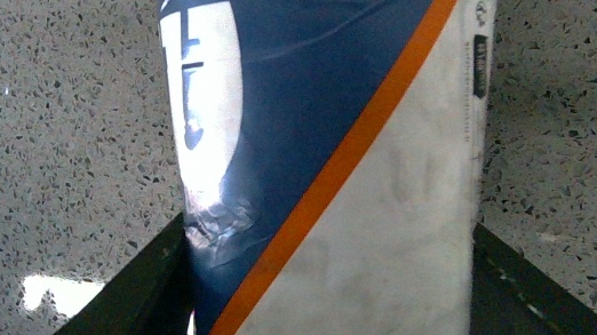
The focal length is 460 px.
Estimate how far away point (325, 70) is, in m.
0.069
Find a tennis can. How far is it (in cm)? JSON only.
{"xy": [334, 132], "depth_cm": 7.0}
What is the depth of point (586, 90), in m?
0.118
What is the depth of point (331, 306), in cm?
7.3
